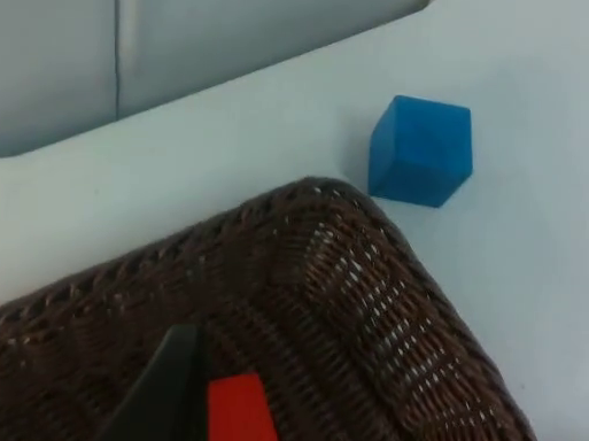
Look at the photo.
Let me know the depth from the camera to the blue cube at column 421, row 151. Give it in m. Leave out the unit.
0.422
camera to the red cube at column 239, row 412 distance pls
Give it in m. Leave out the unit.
0.316
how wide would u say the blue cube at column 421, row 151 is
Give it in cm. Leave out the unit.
6.9
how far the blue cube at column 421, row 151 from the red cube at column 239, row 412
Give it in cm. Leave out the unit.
19.6
